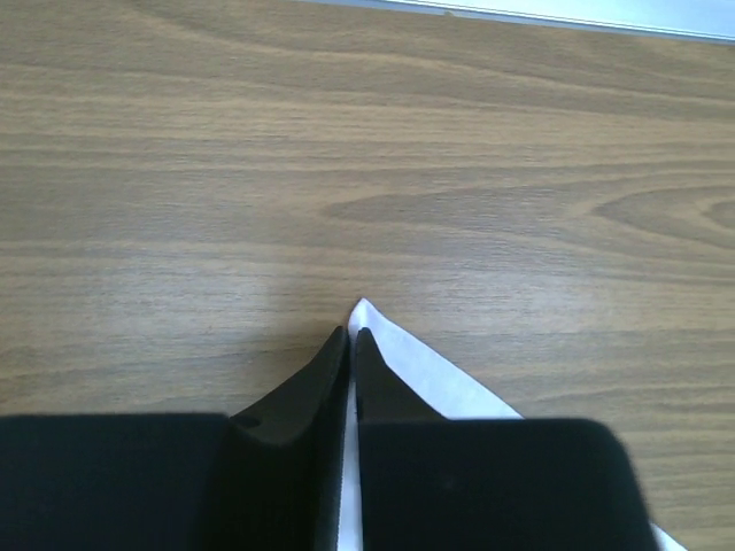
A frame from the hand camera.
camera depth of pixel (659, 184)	17 cm
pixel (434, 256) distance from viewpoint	16 cm
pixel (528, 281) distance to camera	16 cm
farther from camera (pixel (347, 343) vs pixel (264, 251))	pixel (264, 251)
